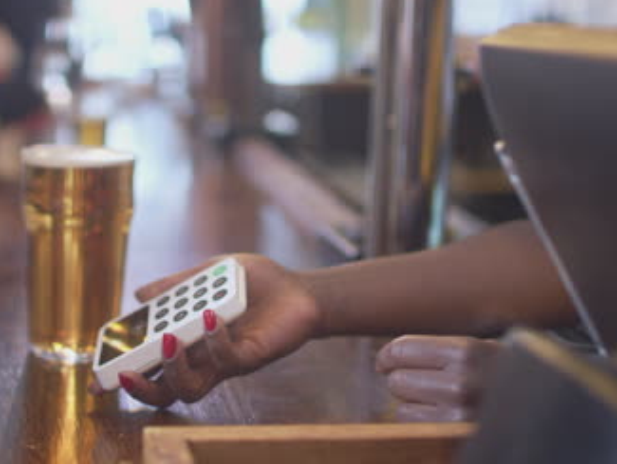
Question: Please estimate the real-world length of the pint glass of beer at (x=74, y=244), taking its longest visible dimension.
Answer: Approximately 150 millimeters.

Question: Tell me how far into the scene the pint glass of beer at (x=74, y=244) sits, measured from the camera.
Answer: 1013 millimeters from the camera.

